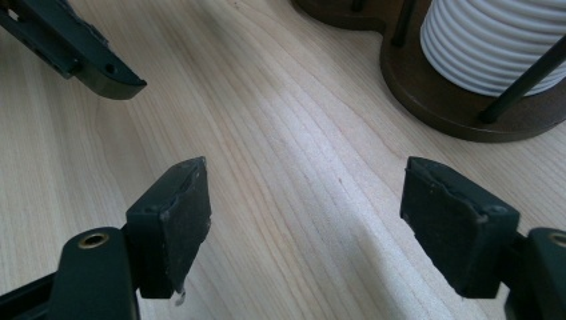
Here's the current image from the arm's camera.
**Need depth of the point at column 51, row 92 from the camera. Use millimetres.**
197

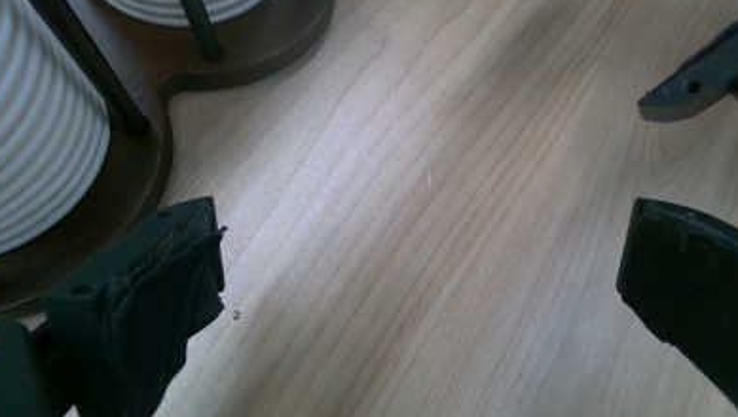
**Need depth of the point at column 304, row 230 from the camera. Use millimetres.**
143

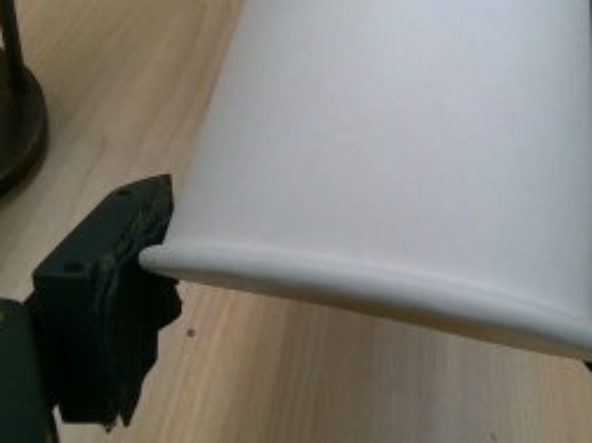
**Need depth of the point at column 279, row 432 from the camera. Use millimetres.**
186

